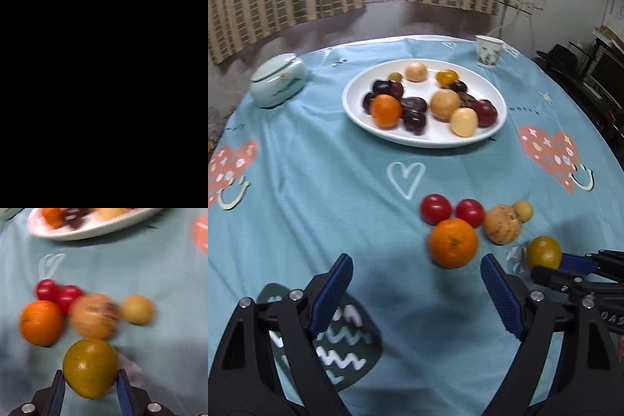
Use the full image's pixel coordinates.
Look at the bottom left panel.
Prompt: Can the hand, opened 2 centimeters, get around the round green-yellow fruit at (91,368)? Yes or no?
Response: No.

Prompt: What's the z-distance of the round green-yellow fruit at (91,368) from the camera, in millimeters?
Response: Approximately 105 millimeters.

